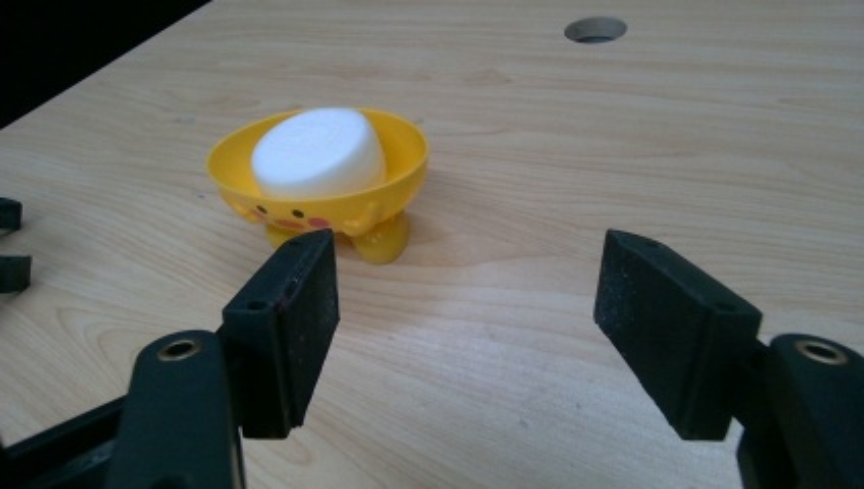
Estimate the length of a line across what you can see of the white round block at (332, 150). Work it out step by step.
True size ≈ 6.4 cm
Edge pixels: (250, 163), (380, 144)
Apparent size = √((380 - 250)² + (163 - 144)²) = 131 px
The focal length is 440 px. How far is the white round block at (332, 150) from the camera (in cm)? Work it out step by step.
Distance = focal length · true size / apparent size = 440 · 6.4 / 131 = 21.5 cm
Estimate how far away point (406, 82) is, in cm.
36.8
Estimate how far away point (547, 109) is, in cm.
30.8
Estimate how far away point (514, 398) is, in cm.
18.1
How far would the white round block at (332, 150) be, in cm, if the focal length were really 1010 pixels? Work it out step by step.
Distance = focal length · true size / apparent size = 1010 · 6.4 / 131 = 49.3 cm
